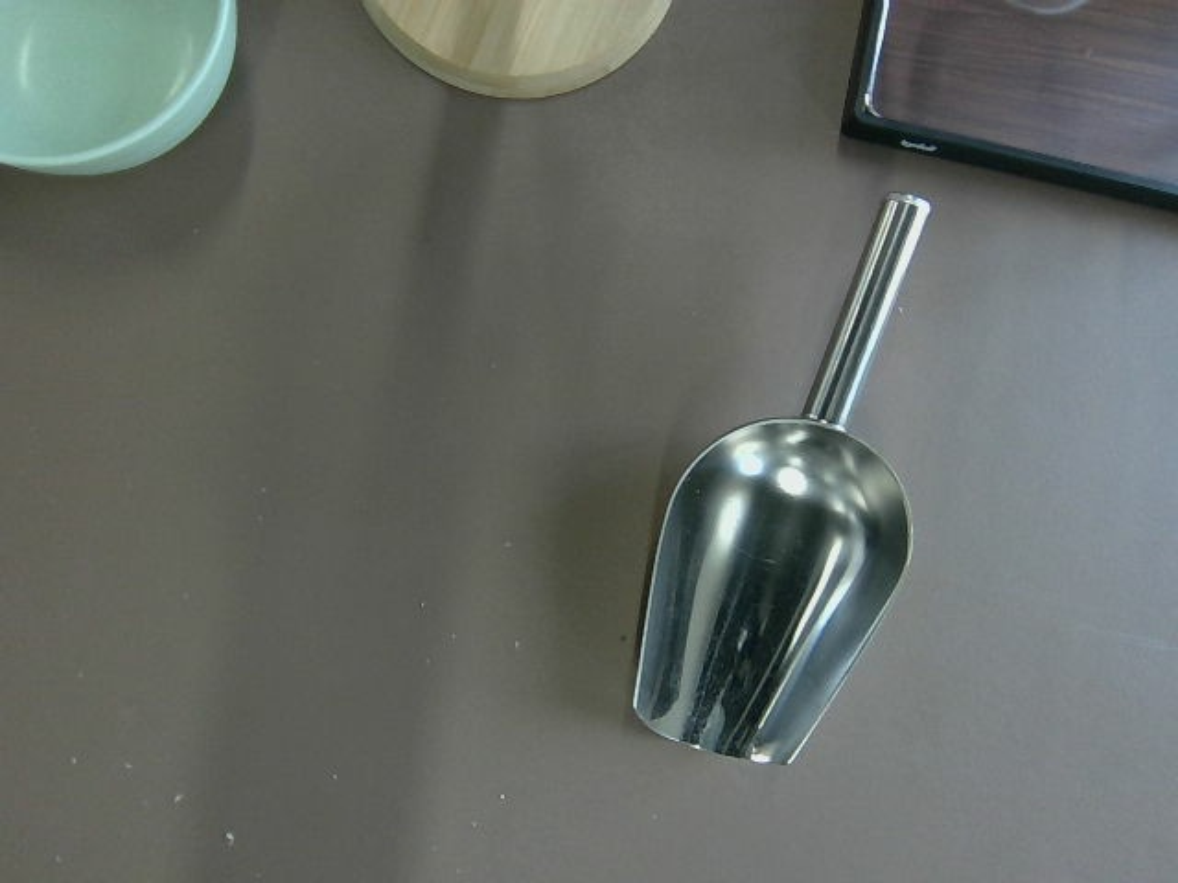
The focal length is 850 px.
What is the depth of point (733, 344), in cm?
37.7
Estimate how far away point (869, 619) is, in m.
0.345
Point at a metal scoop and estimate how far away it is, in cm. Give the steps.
Position in the image: (786, 532)
Edge pixels: (727, 436), (908, 522)
Size in pixels = √((908 − 727)² + (522 − 436)²) = 200 px
Physical size ≈ 7.9 cm
Distance from the camera = focal length × physical size / size in pixels = 850 × 7.9 / 200 = 33.6 cm
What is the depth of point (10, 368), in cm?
35.9
